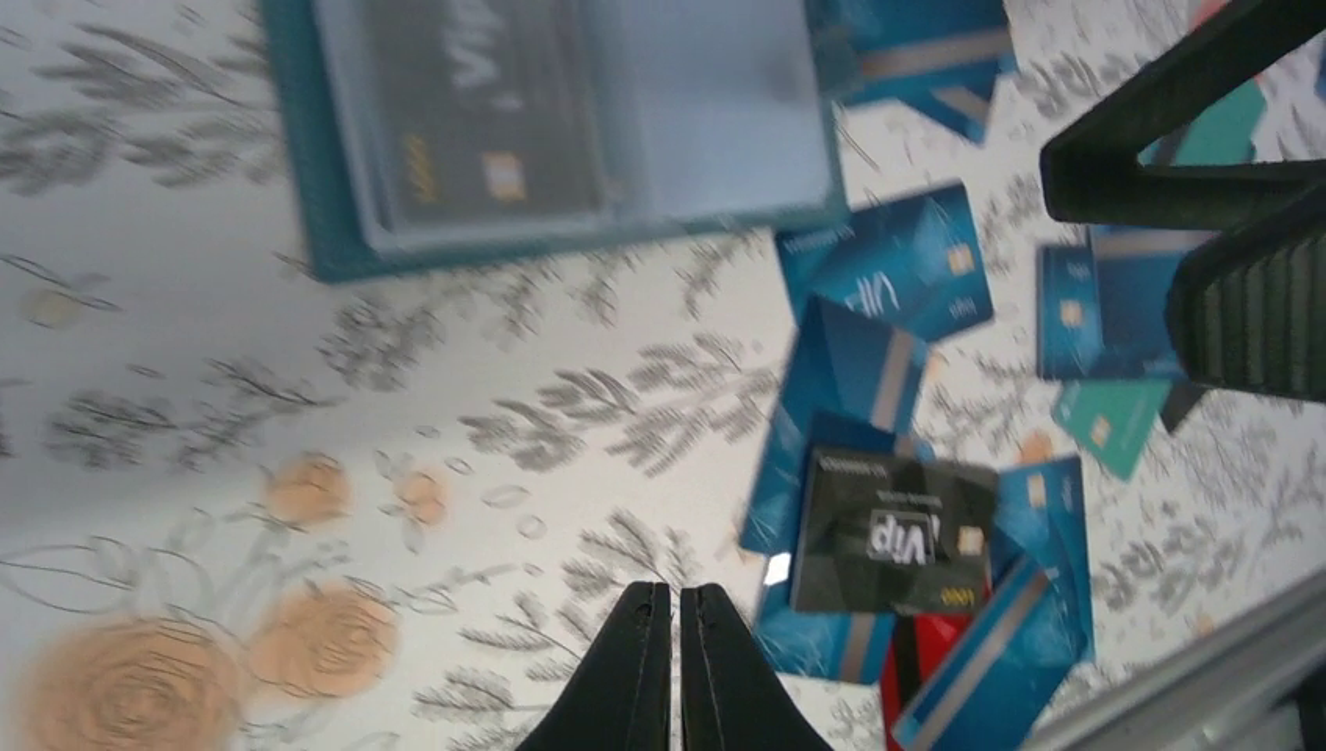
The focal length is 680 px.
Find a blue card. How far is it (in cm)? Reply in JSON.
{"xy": [895, 265], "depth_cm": 23.5}
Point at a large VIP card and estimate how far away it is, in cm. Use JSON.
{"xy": [480, 71], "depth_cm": 16.8}
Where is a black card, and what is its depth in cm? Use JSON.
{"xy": [895, 512], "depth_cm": 23.1}
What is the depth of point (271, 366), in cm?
16.3
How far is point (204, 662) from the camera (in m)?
0.158
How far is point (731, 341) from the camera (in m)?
0.211
